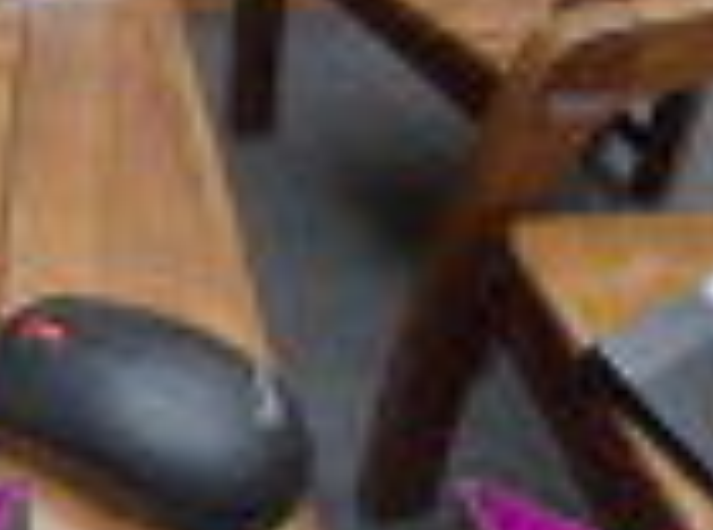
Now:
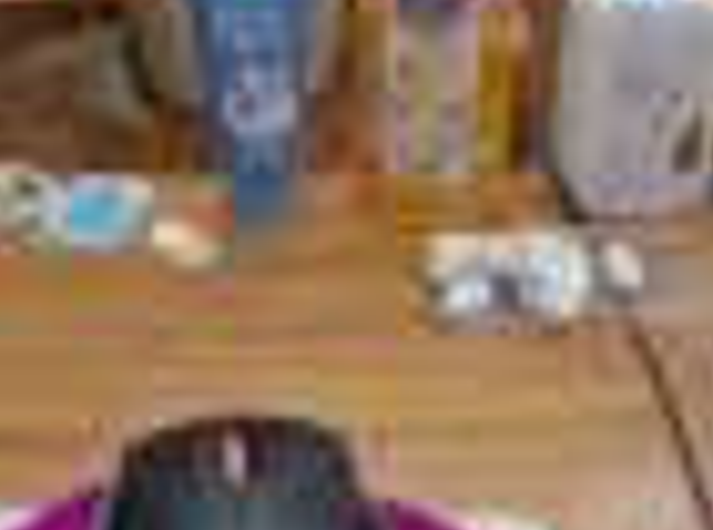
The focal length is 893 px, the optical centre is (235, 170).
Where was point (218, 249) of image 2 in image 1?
out of view
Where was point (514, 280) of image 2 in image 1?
out of view
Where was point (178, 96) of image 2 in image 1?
out of view
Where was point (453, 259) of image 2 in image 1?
out of view
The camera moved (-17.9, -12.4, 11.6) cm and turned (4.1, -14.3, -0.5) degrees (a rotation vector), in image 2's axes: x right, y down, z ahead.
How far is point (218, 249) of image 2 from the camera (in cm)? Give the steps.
Same point in image 1: out of view, so can't triangulate
Estimated depth ~ 45.9 cm
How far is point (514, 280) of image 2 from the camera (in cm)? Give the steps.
Same point in image 1: out of view, so can't triangulate
Estimated depth ~ 40.1 cm
